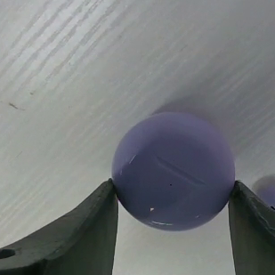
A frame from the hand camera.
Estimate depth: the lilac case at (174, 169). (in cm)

~13.6 cm.

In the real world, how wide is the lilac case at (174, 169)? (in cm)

~5.0 cm.

